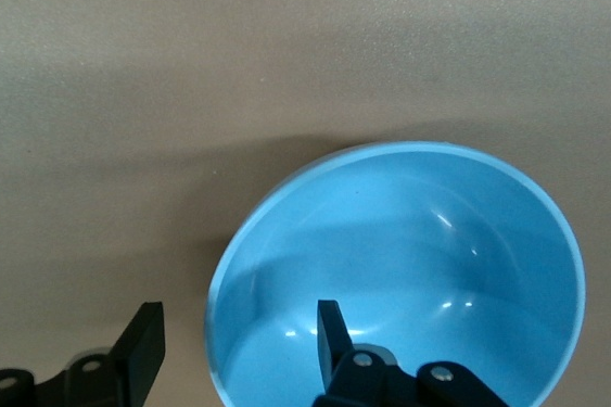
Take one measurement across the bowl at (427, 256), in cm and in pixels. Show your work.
Real size ≈ 12.9 cm
Opposite edges: (212, 280), (584, 280)
Size in pixels = 584 - 212 = 372 px
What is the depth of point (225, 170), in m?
0.185
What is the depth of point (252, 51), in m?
0.174
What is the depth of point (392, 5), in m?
0.172
